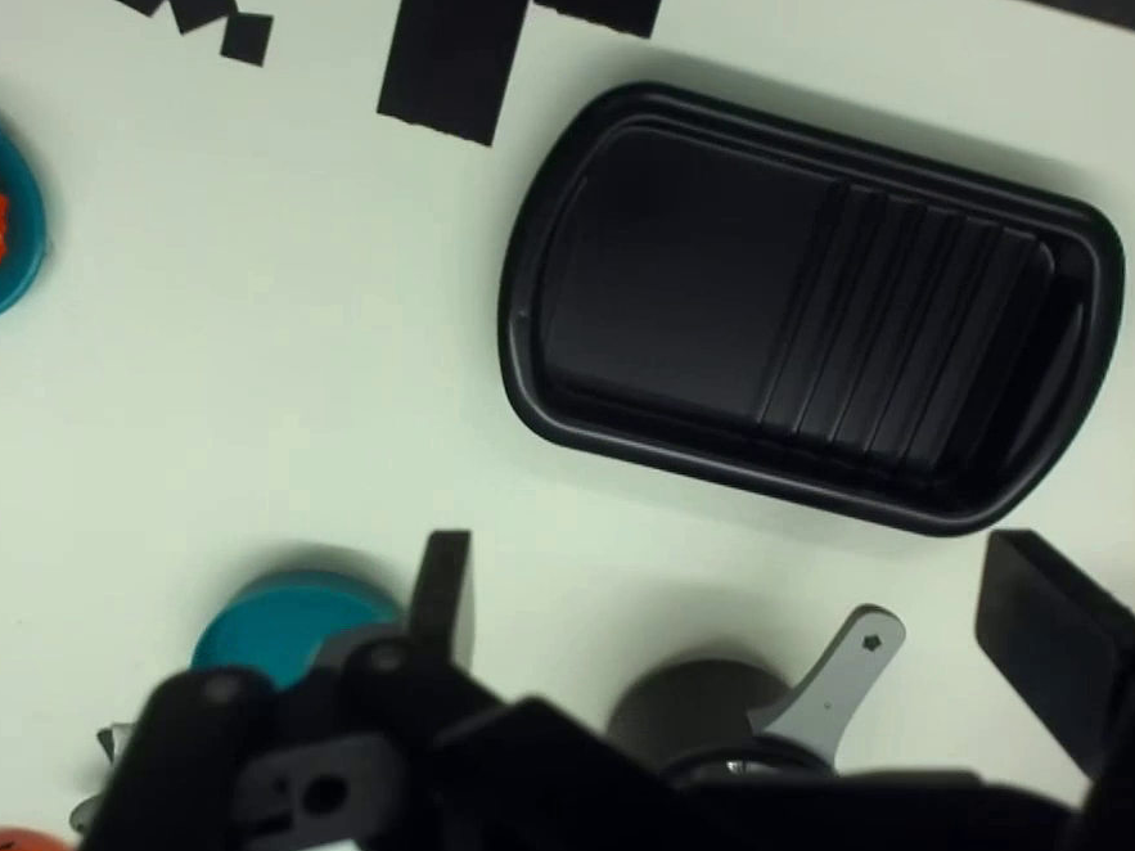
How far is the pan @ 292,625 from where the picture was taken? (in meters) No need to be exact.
around 0.47 meters

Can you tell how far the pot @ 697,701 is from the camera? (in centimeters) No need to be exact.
around 44 centimeters

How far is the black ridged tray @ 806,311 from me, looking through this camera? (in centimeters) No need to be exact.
around 42 centimeters

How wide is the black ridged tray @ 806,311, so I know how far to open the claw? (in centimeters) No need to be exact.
around 15 centimeters

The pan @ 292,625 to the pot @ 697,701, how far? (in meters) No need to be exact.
around 0.20 meters

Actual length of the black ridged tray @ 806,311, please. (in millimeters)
around 256 millimeters

